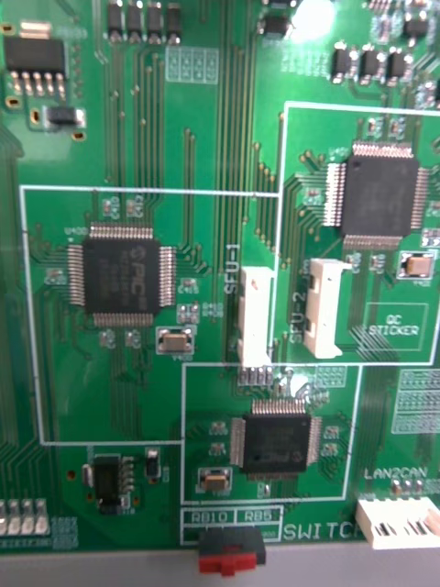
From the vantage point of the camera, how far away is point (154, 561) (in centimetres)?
5.8

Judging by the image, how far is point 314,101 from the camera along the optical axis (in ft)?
0.147

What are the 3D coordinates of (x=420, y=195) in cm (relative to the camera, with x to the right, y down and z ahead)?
(2.8, -1.3, 4.8)

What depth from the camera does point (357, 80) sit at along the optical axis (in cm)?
4.5

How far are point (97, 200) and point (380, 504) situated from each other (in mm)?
64

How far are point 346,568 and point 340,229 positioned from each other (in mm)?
58

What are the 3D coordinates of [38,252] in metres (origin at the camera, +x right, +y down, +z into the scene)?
(-0.023, -0.005, 0.046)

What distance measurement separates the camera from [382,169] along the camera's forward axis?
4.7 centimetres

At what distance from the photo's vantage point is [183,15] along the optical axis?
1.65 inches

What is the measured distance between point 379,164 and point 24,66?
0.148 ft

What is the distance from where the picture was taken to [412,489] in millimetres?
59

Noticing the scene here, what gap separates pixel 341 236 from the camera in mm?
49

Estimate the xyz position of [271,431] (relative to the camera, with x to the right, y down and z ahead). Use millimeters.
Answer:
(8, 20, 54)

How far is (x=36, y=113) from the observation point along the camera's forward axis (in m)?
0.043

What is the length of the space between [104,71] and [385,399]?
59mm

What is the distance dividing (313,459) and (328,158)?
0.045 m

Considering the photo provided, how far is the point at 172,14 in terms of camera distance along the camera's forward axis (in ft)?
0.137
